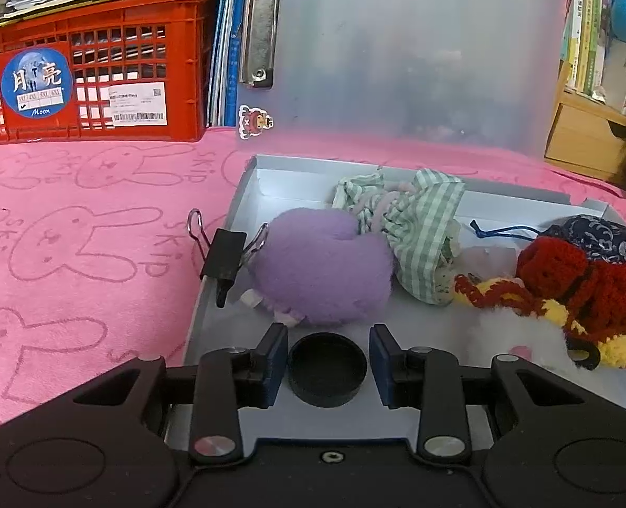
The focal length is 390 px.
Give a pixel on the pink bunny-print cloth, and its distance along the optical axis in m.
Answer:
(45, 244), 0.215 m

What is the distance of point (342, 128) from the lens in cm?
34.7

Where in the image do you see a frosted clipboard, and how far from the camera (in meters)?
(402,39), 0.310 meters

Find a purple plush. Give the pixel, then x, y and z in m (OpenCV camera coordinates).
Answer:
[324, 270], at (0.005, 0.007, 0.179)

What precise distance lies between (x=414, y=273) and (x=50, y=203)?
262mm

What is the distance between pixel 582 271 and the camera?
176 millimetres

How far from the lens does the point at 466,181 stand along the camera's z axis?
0.265 m

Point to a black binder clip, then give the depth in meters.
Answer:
(224, 257), 0.174 meters

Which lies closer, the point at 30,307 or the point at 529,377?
the point at 529,377

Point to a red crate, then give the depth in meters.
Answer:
(72, 76), 0.299 meters

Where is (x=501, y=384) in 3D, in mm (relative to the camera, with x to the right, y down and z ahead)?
(43, 31, 80)

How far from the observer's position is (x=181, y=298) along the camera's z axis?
196mm

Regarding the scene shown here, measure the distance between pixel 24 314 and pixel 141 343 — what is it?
0.077 meters

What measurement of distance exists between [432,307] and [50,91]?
0.399m

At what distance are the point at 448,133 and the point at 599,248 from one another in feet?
0.651

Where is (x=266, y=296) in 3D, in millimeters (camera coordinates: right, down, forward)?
(-21, 20, 179)

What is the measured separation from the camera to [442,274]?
18.4 centimetres

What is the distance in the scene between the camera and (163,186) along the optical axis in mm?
279

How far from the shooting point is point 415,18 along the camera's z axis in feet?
0.979

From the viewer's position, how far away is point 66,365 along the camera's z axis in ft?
0.503

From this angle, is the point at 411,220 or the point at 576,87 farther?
the point at 576,87
